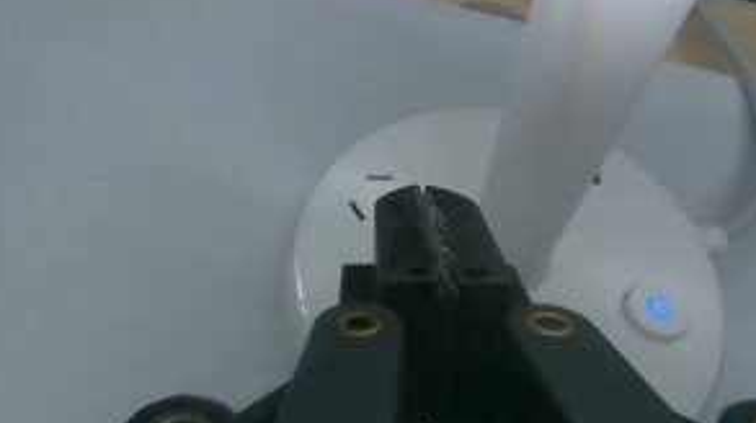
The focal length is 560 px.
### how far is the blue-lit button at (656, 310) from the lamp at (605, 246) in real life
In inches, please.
The distance is about 0.8 inches.

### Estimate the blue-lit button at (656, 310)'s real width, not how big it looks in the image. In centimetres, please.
Roughly 1.7 centimetres.

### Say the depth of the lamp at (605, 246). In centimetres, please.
Its depth is about 15.6 centimetres.

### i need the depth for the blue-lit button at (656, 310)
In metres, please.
0.145 metres or so.

